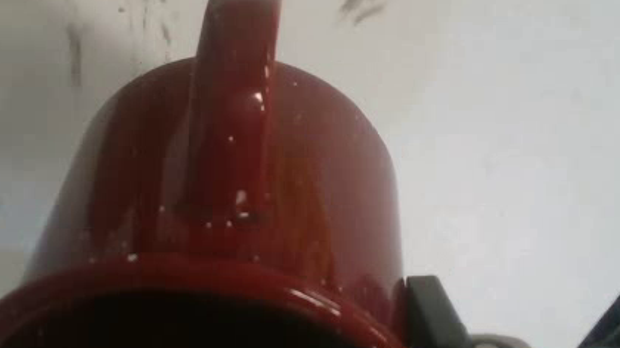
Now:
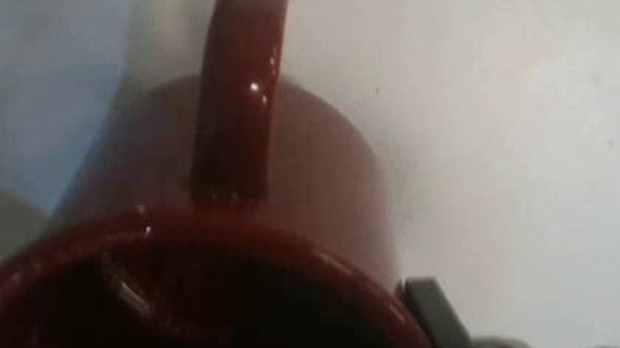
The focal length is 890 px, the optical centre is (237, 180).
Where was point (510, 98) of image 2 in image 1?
[427, 186]
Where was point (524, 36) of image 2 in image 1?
[434, 142]
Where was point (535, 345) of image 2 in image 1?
out of view
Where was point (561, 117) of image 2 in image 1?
[464, 201]
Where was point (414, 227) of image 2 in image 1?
hidden
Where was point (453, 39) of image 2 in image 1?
[385, 144]
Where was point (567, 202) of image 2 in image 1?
[474, 265]
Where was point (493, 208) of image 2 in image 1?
[421, 270]
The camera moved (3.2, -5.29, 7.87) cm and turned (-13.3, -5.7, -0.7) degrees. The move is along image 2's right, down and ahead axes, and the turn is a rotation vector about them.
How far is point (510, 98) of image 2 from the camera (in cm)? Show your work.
In image 1: (427, 186)
Lens distortion: small
Without the rotation = (427, 186) rotated by (13.3, 5.7, 0.7) degrees = (530, -24)
Parallax in y = -24 − 98 = -122 px
Pixels from centre = -24 − 180 = -204 px
Depth = (focal length × move down − pixels from centre × move ahead) ÷ parallax = (890 × (-5.29) − (-204) × 7.87) ÷ (-122) = (-4708.1 − (-1605.48)) ÷ (-122) = -3102.62 ÷ (-122) = 25.4 cm
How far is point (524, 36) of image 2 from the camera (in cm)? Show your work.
In image 1: (434, 142)
Lens distortion: small
Without the rotation = (434, 142) rotated by (13.3, 5.7, 0.7) degrees = (541, -72)
Parallax in y = -72 − 36 = -108 px
Pixels from centre = -72 − 180 = -252 px
Depth = (focal length × move down − pixels from centre × move ahead) ÷ parallax = (890 × (-5.29) − (-252) × 7.87) ÷ (-108) = (-4708.1 − (-1983.24)) ÷ (-108) = -2724.86 ÷ (-108) = 25.2 cm
